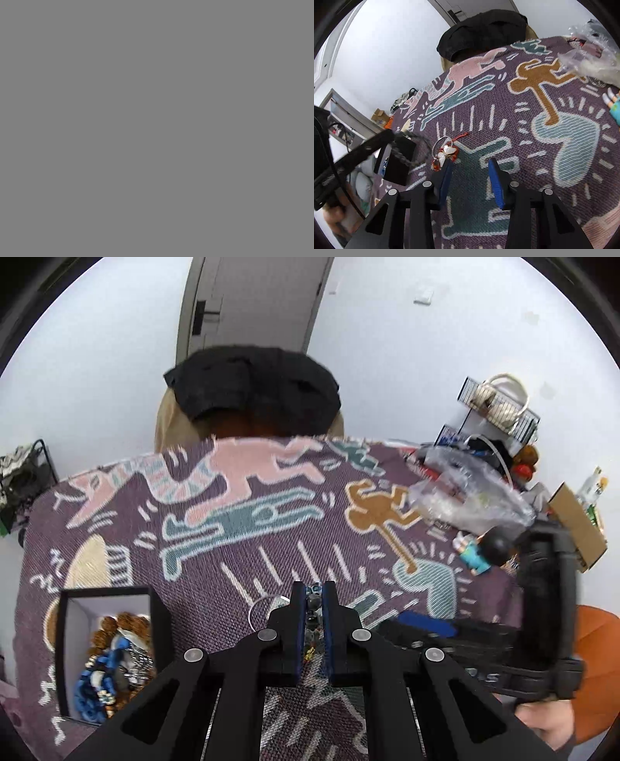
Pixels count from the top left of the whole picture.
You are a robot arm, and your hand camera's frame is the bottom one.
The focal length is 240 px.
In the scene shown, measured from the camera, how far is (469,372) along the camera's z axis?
60.5 cm

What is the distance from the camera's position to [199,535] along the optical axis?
262 millimetres

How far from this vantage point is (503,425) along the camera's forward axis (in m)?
0.51

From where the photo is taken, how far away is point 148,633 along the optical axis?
156 millimetres

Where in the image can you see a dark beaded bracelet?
(313, 608)

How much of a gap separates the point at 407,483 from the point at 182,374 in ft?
1.86

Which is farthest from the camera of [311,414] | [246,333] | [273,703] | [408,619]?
[246,333]

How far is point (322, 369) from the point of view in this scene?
0.59 metres

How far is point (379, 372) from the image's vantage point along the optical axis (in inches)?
37.85

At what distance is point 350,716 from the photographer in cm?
16.4

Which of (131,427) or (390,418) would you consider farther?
(131,427)

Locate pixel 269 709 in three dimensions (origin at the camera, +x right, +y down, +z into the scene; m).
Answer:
(-0.037, 0.156, 0.157)

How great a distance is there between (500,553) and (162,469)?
1.765 ft

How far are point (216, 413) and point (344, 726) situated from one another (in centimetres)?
60.1

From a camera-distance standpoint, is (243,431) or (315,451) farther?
(243,431)

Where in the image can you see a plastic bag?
(469, 494)

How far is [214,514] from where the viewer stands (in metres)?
0.29

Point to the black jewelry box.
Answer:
(64, 644)

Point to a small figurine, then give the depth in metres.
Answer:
[481, 553], 0.311 metres

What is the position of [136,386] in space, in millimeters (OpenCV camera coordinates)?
(-1058, -839, 951)

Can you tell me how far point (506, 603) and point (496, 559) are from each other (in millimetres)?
97

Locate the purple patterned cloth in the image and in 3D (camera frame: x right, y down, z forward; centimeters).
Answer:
(240, 567), at (-7.8, 4.5, 25.0)
